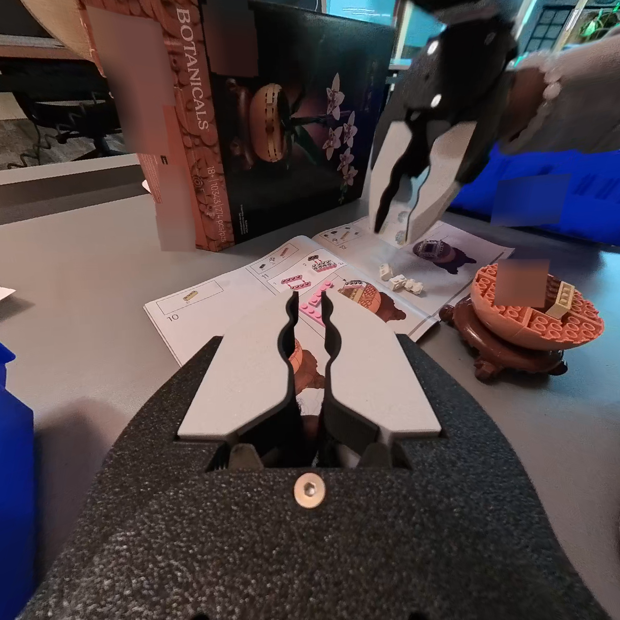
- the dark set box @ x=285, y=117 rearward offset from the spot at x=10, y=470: 14 cm.
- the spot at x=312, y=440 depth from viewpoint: 16 cm.
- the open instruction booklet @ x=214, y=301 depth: 24 cm.
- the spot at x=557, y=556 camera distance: 4 cm.
